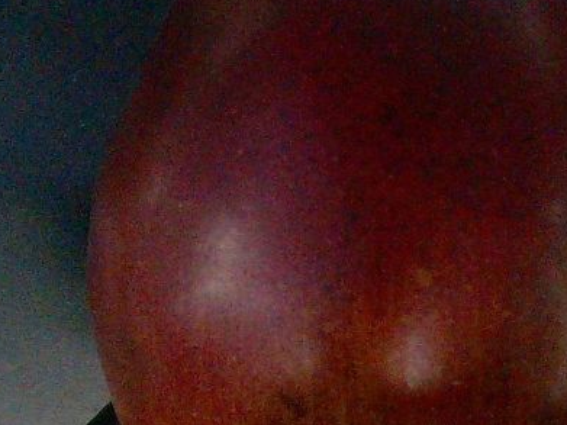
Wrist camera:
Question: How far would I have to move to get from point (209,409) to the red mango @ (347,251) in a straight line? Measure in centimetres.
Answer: About 2.3 cm, straight-line.

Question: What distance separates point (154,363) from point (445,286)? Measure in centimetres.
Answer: I'd say 3.4 cm.

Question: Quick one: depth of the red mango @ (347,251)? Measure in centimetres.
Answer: 6.0 cm, roughly.

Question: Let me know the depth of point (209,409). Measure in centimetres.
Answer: 6.4 cm or so.

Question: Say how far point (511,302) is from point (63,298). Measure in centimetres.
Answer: About 8.7 cm apart.

